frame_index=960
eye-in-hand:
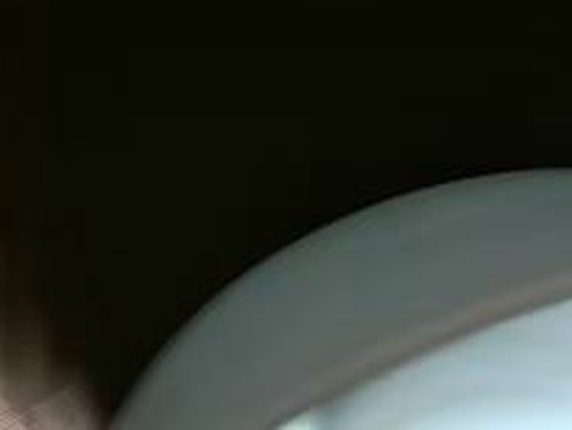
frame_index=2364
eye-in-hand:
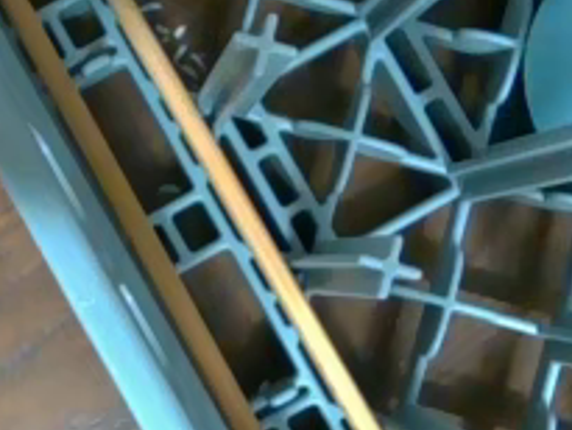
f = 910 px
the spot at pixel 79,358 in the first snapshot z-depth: 4 inches.
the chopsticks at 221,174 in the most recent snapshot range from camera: 10 inches.
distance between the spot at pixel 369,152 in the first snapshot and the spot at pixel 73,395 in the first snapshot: 2 inches.
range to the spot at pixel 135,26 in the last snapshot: 10 inches.
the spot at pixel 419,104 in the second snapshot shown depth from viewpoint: 11 inches.
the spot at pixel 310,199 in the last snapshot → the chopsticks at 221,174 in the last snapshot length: 1 inch.
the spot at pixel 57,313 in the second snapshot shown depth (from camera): 11 inches.
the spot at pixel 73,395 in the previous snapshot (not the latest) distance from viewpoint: 4 inches.
